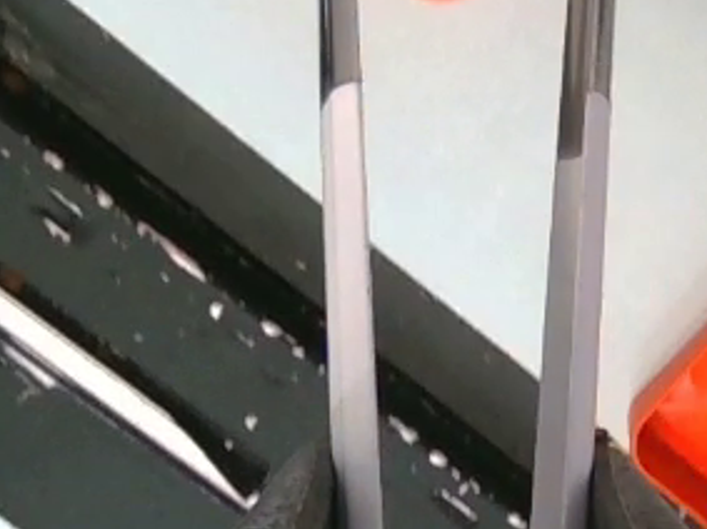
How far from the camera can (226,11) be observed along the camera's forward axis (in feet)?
1.020

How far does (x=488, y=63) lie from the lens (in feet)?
0.985

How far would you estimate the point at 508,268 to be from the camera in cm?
31.8

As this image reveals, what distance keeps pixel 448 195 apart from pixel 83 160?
110 mm

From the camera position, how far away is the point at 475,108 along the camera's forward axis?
1.000 ft

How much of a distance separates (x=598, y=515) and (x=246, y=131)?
8.72 inches

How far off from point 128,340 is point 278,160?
77 millimetres

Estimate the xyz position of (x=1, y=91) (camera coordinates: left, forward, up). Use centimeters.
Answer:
(10.2, 33.6, 5.0)

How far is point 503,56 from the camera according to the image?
29.9cm

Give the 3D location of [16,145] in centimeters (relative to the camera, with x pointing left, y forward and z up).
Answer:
(9.8, 33.4, 3.4)

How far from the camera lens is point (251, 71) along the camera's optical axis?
0.315 meters

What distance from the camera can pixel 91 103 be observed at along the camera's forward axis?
333 millimetres

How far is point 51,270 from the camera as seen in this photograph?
0.344 metres

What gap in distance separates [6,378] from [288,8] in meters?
0.150

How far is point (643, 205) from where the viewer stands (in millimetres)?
304

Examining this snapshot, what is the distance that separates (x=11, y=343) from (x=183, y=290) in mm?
61

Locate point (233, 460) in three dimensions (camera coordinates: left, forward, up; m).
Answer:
(0.038, 0.355, -0.064)
